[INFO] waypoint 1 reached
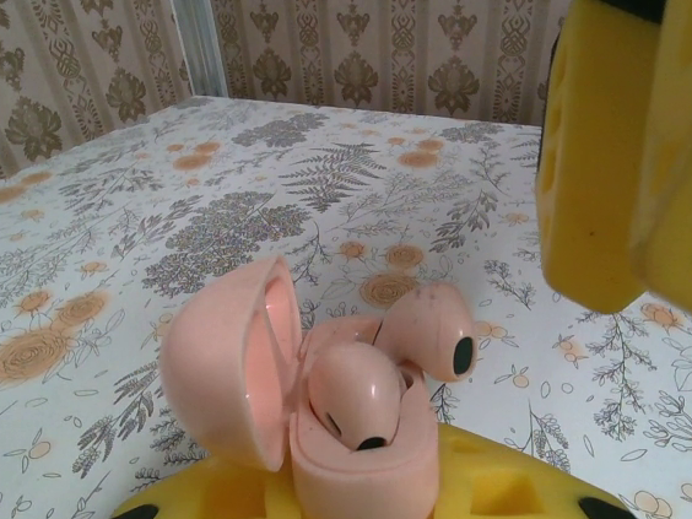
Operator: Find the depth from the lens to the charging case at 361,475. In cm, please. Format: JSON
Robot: {"result_cm": 5.5}
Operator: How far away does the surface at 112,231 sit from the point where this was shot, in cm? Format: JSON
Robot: {"result_cm": 40.1}
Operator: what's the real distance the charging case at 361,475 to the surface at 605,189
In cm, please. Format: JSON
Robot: {"result_cm": 6.8}
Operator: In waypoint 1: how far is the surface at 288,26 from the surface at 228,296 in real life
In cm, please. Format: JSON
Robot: {"result_cm": 70.8}
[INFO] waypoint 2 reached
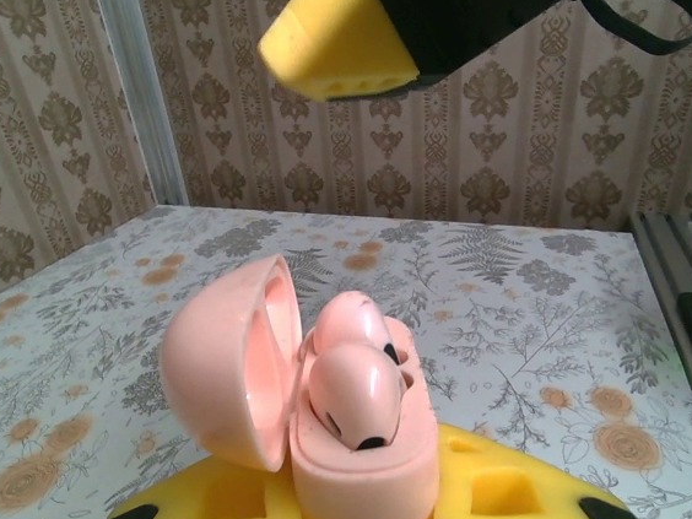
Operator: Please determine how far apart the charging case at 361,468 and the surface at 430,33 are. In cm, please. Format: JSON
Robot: {"result_cm": 17.7}
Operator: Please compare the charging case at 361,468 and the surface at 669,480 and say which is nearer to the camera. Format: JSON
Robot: {"result": "charging case at 361,468"}
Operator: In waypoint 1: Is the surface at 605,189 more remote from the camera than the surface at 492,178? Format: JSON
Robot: {"result": false}
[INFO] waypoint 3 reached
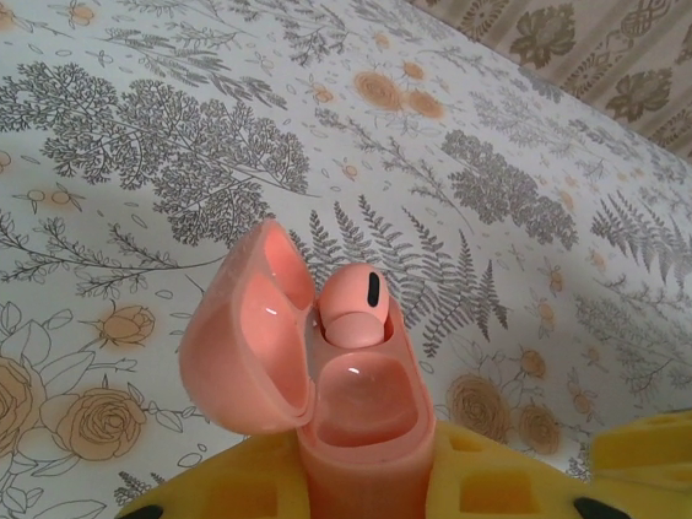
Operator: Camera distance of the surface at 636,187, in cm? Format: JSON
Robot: {"result_cm": 46.5}
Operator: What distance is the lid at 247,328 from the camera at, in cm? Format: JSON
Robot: {"result_cm": 6.8}
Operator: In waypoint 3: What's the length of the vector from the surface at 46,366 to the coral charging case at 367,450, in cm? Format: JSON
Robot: {"result_cm": 16.1}
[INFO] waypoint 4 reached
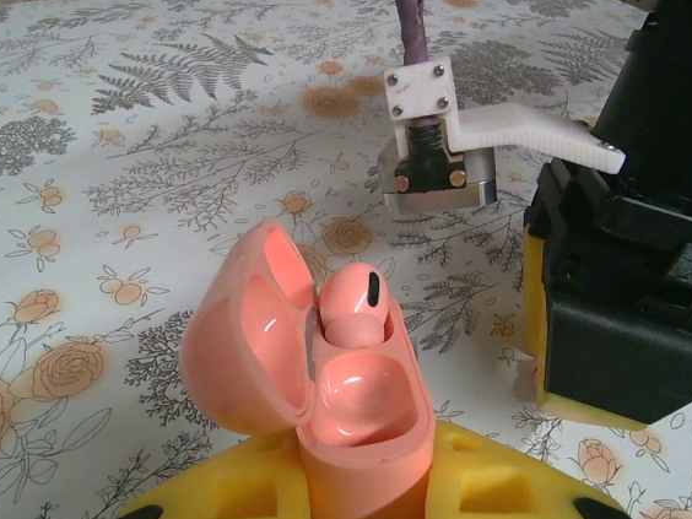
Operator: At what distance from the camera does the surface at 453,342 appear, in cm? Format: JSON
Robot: {"result_cm": 22.6}
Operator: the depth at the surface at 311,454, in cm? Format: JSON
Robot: {"result_cm": 6.6}
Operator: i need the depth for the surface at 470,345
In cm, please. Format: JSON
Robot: {"result_cm": 22.6}
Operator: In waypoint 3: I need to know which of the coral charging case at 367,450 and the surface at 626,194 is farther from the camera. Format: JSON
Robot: {"result": "surface at 626,194"}
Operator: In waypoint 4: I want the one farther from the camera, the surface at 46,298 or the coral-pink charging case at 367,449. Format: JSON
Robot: {"result": "surface at 46,298"}
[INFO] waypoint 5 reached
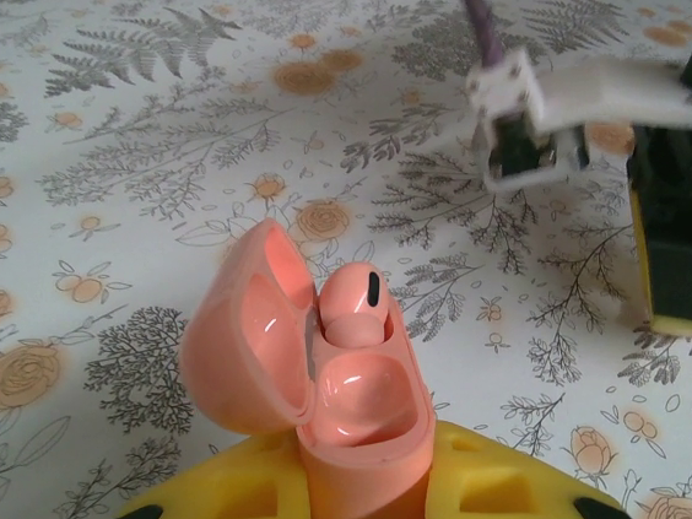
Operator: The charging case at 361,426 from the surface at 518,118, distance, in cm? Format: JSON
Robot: {"result_cm": 13.3}
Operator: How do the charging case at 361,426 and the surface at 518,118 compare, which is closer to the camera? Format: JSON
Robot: {"result": "charging case at 361,426"}
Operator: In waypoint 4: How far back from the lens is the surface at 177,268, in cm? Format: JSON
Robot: {"result_cm": 24.2}
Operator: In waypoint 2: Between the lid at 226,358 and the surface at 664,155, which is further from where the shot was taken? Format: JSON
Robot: {"result": "surface at 664,155"}
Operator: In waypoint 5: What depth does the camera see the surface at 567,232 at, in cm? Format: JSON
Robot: {"result_cm": 26.3}
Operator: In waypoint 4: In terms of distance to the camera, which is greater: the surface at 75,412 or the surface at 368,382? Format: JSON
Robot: {"result": "surface at 75,412"}
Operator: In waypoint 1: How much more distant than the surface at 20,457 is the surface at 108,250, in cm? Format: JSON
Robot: {"result_cm": 15.0}
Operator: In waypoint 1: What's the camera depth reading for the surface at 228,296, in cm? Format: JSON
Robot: {"result_cm": 6.9}
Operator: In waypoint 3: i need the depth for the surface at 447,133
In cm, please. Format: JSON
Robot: {"result_cm": 37.0}
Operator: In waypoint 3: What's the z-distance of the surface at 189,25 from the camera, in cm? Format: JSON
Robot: {"result_cm": 31.0}
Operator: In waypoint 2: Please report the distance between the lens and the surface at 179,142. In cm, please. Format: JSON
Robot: {"result_cm": 81.9}
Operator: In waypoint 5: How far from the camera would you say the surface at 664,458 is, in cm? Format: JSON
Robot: {"result_cm": 18.3}
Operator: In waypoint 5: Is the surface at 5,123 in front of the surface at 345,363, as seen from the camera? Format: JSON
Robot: {"result": false}
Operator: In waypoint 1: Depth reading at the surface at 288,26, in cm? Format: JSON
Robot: {"result_cm": 68.8}
